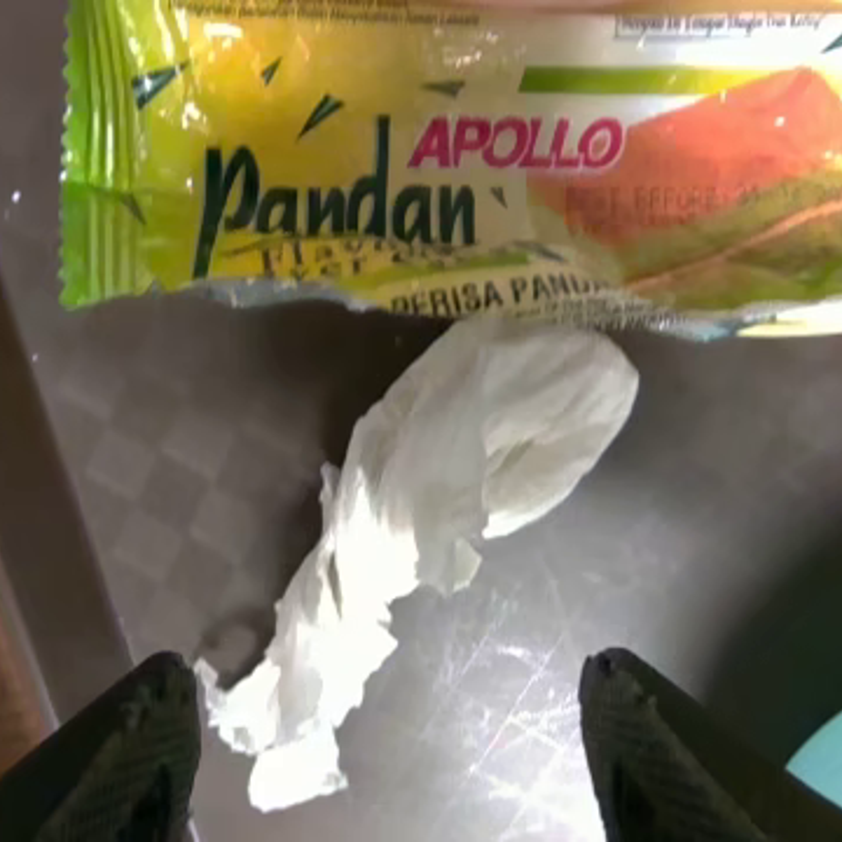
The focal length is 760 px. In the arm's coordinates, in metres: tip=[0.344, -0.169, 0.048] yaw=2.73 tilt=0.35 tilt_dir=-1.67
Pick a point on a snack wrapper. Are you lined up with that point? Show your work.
Snack wrapper: at (686, 174)
Spot straight below the gripper: (401, 593)
Gap right in the image ≈ 0.043 m
Gap up in the image ≈ 0.069 m
Image right, in the arm's axes = (cos(yaw), sin(yaw)) = (cos(2.73), sin(2.73)) = (-0.916, 0.400)
Image up, in the arm's axes = (-sin(yaw), cos(yaw)) = (-0.400, -0.916)
Move = gap right × image right + gap up × image up = 0.043 × (-0.916, 0.400) + 0.069 × (-0.400, -0.916) = (-0.067, -0.046) m
New position = tip + move = (0.344, -0.169) + (-0.067, -0.046) = (0.277, -0.215) m
Length of the move = √((-0.067)² + (-0.046)²) = 0.081 m
Lined up (within 0.02 m)? 0.081 ≥ 0.02, so no
